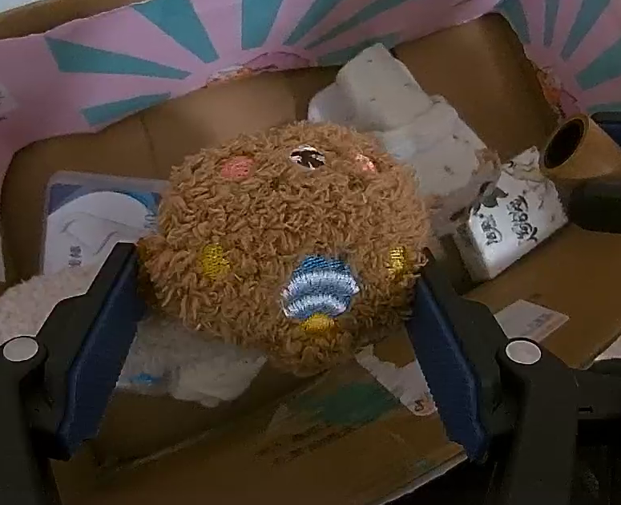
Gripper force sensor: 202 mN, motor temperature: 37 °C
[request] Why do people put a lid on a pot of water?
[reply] A lid traps heat so the water boils faster.
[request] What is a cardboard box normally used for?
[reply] Storing or shipping things
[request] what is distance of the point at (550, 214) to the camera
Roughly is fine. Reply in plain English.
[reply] From where the picture was taken, the point at (550, 214) is about 0.24 m away.
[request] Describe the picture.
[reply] A gripper with two dark jaws holds a fuzzy brown plush with colourful embroidery above an open cardboard box of assorted items.
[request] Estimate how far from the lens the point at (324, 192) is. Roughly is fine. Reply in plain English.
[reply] The distance between the lens and the point at (324, 192) is 0.11 m.
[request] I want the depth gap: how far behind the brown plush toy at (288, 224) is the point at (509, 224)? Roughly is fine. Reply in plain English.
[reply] Behind the brown plush toy at (288, 224), at a greater camera distance, sits the point at (509, 224), by 0.13 m.
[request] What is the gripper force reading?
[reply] 202 mN
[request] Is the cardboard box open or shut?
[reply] The cardboard box is open.
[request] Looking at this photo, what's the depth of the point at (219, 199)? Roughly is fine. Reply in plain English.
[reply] The point at (219, 199) is at a depth of 0.11 m.
